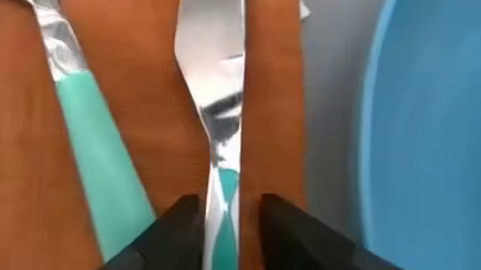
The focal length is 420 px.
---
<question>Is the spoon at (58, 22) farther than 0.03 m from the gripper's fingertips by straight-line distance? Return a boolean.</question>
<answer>true</answer>
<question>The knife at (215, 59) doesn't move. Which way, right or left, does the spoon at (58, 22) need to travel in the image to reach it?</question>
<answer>right</answer>
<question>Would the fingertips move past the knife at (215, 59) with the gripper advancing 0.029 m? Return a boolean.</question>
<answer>true</answer>
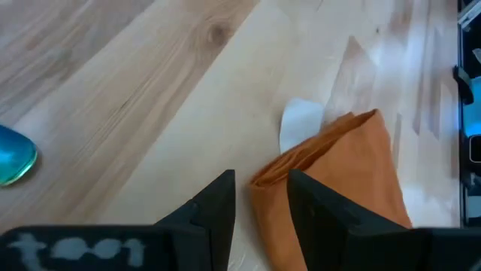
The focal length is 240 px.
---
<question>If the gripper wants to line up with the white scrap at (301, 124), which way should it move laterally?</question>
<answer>right</answer>
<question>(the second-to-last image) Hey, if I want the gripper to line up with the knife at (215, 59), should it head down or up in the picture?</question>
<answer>up</answer>
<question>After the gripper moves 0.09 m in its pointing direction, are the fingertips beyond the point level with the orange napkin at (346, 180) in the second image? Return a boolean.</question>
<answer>true</answer>
